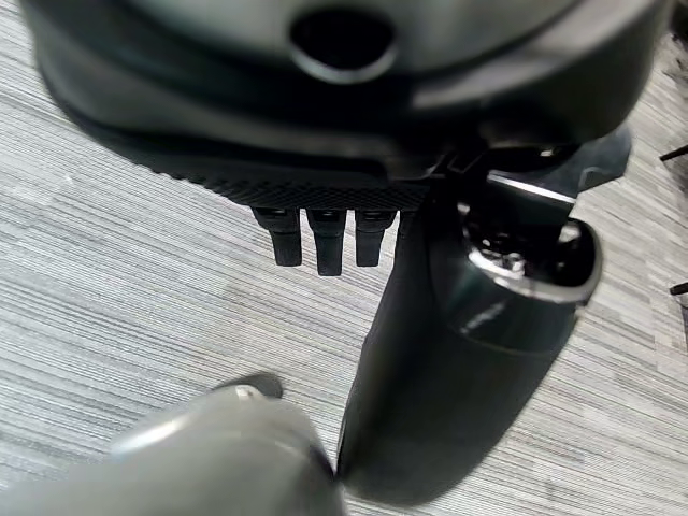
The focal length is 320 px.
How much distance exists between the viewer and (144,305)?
1.615 feet

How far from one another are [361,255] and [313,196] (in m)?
0.076

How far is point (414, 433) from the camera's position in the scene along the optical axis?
0.247 ft

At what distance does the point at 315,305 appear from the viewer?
57.3cm

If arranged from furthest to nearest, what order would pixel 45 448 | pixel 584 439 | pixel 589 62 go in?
pixel 584 439, pixel 45 448, pixel 589 62

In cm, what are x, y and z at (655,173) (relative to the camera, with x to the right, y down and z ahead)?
(101.6, -34.4, 110.7)

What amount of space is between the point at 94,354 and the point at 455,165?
0.576m

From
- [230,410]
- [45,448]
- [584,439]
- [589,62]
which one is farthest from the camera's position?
[584,439]

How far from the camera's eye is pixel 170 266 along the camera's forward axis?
0.518 metres

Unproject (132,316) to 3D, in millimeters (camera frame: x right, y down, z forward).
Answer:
(-339, 65, 484)

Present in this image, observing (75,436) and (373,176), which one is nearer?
(373,176)

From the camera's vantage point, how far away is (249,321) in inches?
20.90

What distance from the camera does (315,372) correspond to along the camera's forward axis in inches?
21.29

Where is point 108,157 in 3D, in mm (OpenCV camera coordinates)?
(-412, -190, 527)

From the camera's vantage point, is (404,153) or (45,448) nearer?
(404,153)

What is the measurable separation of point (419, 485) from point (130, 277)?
55.5 cm

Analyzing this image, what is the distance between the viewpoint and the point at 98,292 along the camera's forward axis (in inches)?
18.86

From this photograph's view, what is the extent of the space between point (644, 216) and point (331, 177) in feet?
4.322

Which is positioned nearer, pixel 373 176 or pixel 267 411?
pixel 373 176

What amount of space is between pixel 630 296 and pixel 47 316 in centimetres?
124.7

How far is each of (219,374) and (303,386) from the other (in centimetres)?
13.0

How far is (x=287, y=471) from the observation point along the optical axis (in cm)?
17.5

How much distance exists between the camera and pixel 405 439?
0.077 m
